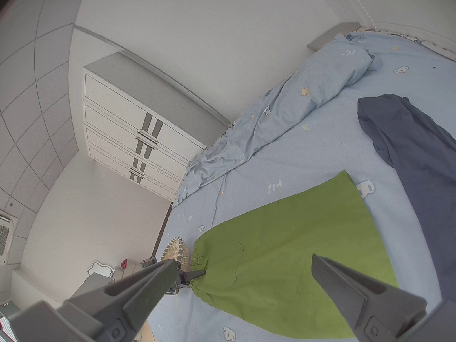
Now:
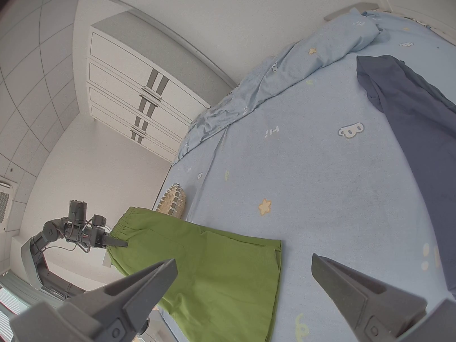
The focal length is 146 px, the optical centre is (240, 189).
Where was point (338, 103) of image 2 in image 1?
[341, 156]
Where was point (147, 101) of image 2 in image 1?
[143, 144]
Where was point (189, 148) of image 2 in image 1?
[188, 193]
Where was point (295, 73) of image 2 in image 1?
[290, 117]
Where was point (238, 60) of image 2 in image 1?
[229, 98]
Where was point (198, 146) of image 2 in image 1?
[197, 192]
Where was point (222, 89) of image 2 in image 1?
[217, 128]
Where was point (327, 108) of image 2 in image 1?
[330, 162]
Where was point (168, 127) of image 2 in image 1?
[166, 168]
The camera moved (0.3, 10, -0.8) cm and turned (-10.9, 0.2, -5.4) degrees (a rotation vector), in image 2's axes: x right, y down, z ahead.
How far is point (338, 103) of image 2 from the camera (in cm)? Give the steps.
In image 1: (341, 156)
Lens distortion: too large to triangulate
Depth ≈ 27.9 cm
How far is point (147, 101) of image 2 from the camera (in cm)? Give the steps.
In image 1: (143, 144)
Lens distortion: too large to triangulate
Depth ≈ 128.9 cm
